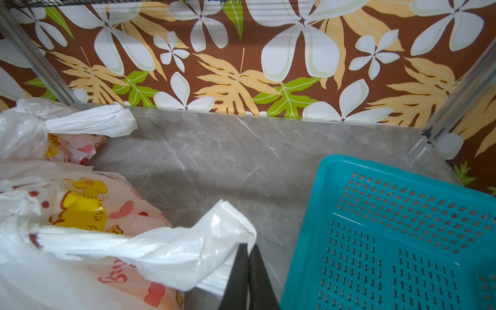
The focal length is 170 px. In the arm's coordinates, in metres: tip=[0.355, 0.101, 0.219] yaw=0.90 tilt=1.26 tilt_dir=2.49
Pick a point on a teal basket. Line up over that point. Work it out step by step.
Teal basket: pixel (396, 243)
Where the gripper would land: (256, 308)
Error right in the image ≈ 0.226 m
Error up in the image ≈ 0.075 m
Image right, in the arm's axes = (cos(yaw), sin(yaw)) = (cos(0.90), sin(0.90)) = (0.622, 0.783)
Image up, in the arm's axes = (-sin(yaw), cos(yaw)) = (-0.783, 0.622)
Move = error right × image right + error up × image up = 0.226 × (0.622, 0.783) + 0.075 × (-0.783, 0.622) = (0.082, 0.224) m
Target = tip + move = (0.355, 0.101) + (0.082, 0.224) = (0.437, 0.325) m
Distance to move = √(0.082² + 0.224²) = 0.239 m
Lined up to begin with (within 0.02 m)? 0.239 ≥ 0.02, so no
